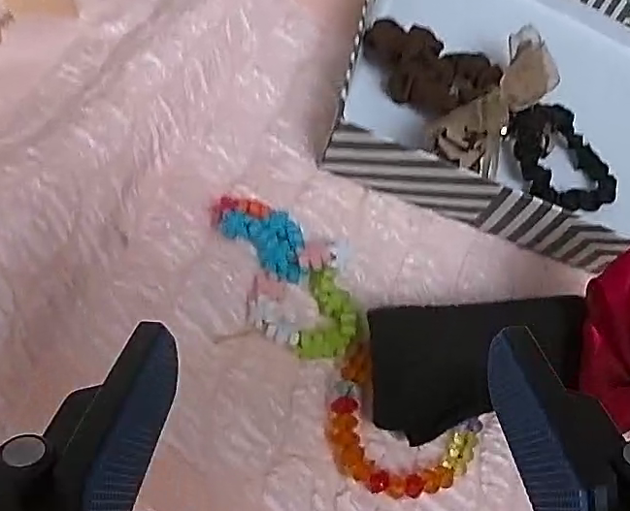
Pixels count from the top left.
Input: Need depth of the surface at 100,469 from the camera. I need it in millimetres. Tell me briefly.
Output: Relative to the camera, the surface at 100,469 sits at a depth of 77 mm.
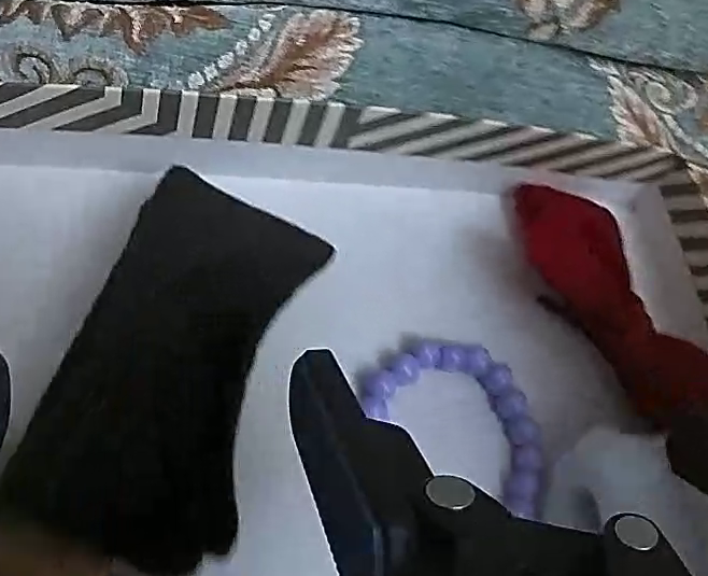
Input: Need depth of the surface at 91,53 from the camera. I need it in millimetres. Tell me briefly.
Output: Relative to the camera, the surface at 91,53 sits at a depth of 195 mm.
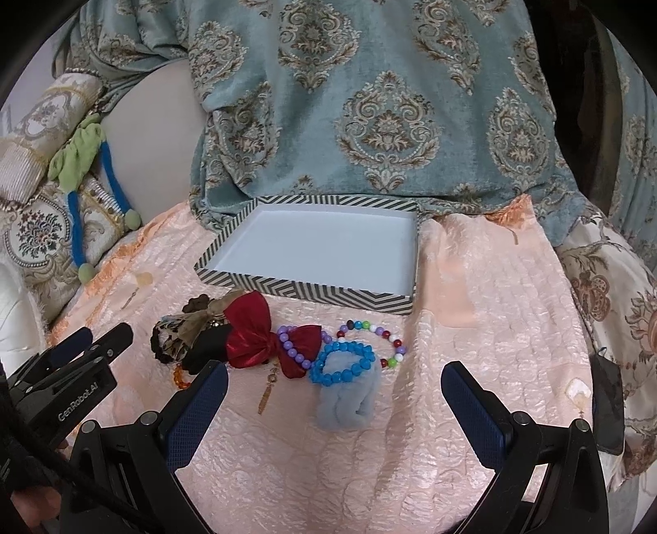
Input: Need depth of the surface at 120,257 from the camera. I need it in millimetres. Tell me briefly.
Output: Relative to the camera, the surface at 120,257 sits at a depth of 462 mm.
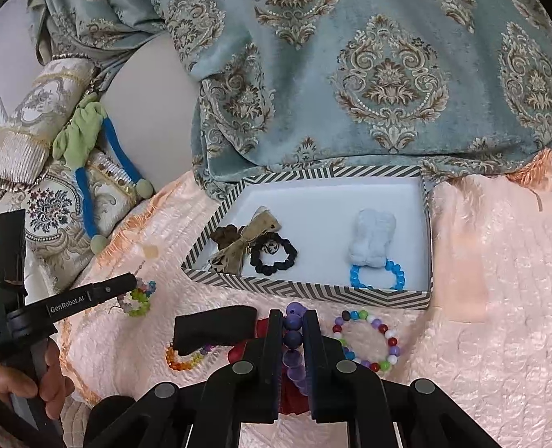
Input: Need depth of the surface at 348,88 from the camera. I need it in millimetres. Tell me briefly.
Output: Relative to the camera, the surface at 348,88 sits at a depth of 397 mm.
